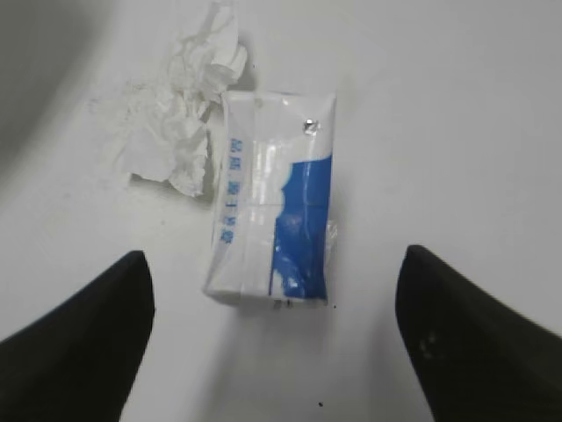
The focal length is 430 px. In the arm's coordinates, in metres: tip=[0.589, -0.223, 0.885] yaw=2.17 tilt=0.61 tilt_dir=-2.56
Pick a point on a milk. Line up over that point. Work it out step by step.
Milk: pixel (271, 211)
Where the gripper would land: (278, 285)
Offset right in the image ≈ -0.002 m
Offset up in the image ≈ 0.020 m
Image right, in the arm's axes = (cos(yaw), sin(yaw)) = (cos(2.17), sin(2.17)) = (-0.564, 0.826)
Image up, in the arm's axes = (-sin(yaw), cos(yaw)) = (-0.826, -0.564)
Move = offset right * image right + offset up * image up = -0.002 * (-0.564, 0.826) + 0.020 * (-0.826, -0.564) = (-0.015, -0.013) m
Goal = tip + move = (0.589, -0.223) + (-0.015, -0.013) = (0.574, -0.236) m
Distance to move = sqrt((-0.015)^2 + (-0.013)^2) = 0.01985 m
Already lined up (within 0.02 m)? 0.01985 < 0.02, so yes
